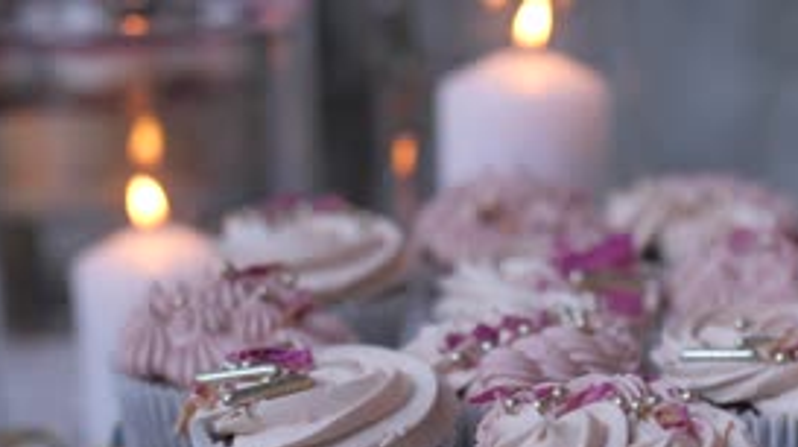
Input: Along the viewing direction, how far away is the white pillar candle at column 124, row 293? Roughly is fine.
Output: around 91cm
